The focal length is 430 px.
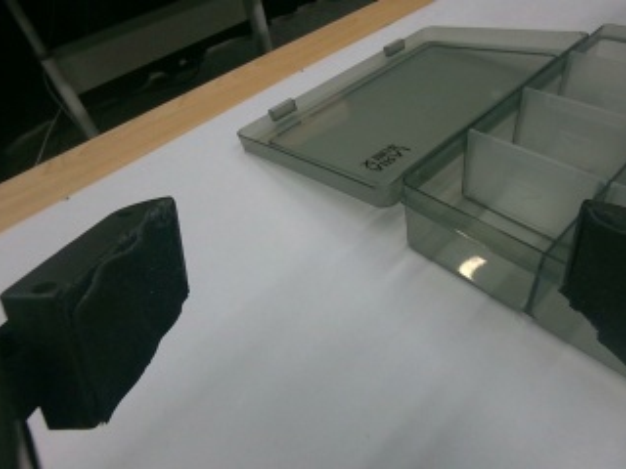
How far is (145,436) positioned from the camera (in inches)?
6.40

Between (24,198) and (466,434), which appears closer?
(466,434)

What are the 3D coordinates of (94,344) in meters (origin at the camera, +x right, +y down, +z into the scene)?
(-0.034, 0.017, 0.069)

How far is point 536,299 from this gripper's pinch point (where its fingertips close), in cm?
8.2

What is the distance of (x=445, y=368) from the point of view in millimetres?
160

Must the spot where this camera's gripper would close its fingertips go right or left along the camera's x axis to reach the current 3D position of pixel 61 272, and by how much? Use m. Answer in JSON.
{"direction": "left", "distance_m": 0.057}

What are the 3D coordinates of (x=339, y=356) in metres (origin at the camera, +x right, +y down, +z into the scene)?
(0.011, 0.049, 0.171)

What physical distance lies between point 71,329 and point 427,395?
0.417 ft

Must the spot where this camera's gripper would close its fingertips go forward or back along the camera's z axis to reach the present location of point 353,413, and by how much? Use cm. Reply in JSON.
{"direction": "forward", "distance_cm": 4.4}

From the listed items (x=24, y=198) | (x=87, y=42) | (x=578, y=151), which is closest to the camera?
(x=578, y=151)

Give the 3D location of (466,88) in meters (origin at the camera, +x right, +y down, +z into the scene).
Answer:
(0.111, -0.105, 0.297)

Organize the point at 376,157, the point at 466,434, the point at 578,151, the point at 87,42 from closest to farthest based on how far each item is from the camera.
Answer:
1. the point at 466,434
2. the point at 578,151
3. the point at 376,157
4. the point at 87,42

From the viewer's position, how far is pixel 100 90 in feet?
5.812

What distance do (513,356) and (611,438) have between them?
0.039 meters

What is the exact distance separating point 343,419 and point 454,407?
41 millimetres

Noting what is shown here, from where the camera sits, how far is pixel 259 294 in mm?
201

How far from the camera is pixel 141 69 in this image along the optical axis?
1.868m

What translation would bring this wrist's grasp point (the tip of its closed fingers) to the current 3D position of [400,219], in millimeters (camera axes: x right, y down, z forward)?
(27, -10, 109)

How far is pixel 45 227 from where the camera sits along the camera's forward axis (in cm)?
26.2

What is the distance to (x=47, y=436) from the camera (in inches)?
6.67

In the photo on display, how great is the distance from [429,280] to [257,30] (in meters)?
1.668

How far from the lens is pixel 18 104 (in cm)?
144.1

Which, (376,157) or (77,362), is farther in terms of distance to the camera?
(376,157)

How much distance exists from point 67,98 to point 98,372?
1.534 m

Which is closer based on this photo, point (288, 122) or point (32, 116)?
point (288, 122)

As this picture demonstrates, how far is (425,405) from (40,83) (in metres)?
1.617

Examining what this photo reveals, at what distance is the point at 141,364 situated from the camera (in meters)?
0.080
